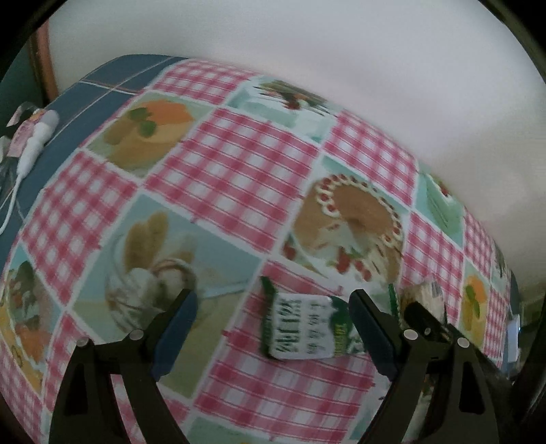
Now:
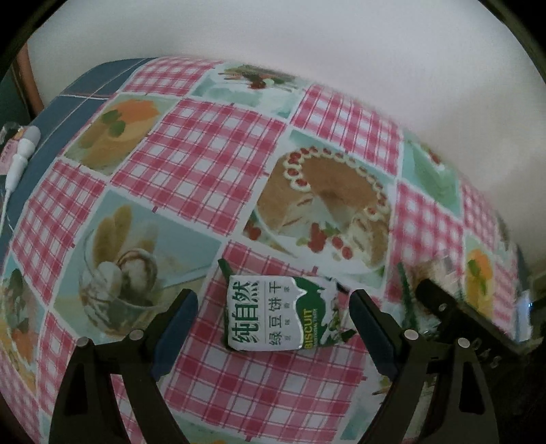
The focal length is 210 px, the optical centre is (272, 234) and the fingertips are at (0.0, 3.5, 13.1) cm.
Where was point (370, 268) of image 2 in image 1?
[384, 289]
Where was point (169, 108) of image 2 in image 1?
[204, 115]
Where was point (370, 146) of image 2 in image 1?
[390, 176]
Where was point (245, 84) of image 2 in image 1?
[280, 103]
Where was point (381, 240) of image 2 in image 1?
[394, 265]
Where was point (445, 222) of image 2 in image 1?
[449, 250]
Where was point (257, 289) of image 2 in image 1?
[300, 306]
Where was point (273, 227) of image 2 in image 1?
[307, 249]
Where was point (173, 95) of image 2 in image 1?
[207, 102]
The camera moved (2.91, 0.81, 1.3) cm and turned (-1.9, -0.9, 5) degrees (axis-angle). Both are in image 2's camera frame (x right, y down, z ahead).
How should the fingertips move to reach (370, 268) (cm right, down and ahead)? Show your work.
In image 1: (384, 289)
Lens distortion: too large to triangulate
Depth by eye ≈ 14.7 cm
Right of the camera ≈ 7.5 cm
Down from the camera ≈ 2.6 cm
From the fingertips = (right, down, depth) − fingertips = (7.5, 2.6, 14.7) − (0.0, 3.5, 13.1) = (7.5, -0.9, 1.6) cm
Between the fingers? no
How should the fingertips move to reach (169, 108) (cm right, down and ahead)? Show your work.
In image 1: (204, 115)
Lens distortion: too large to triangulate
Depth by eye ≈ 17.5 cm
Right of the camera ≈ -10.9 cm
Down from the camera ≈ -13.5 cm
From the fingertips = (right, down, depth) − fingertips = (-10.9, -13.5, 17.5) − (0.0, 3.5, 13.1) = (-10.9, -17.0, 4.4) cm
Between the fingers? no
